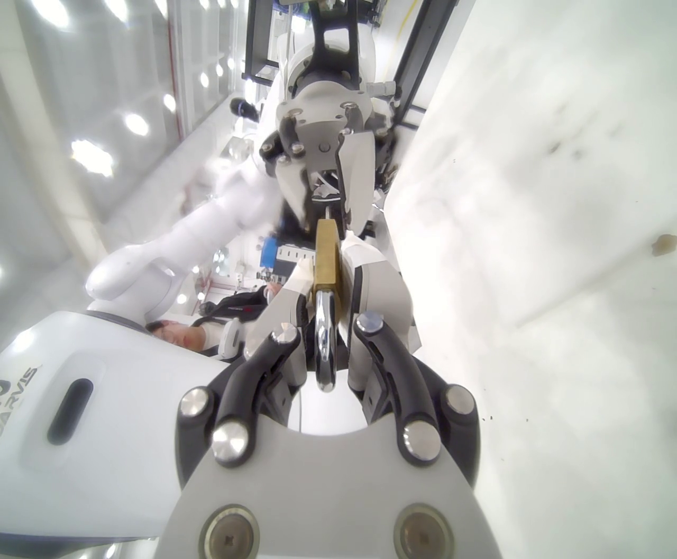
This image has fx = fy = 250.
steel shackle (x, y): column 323, row 338
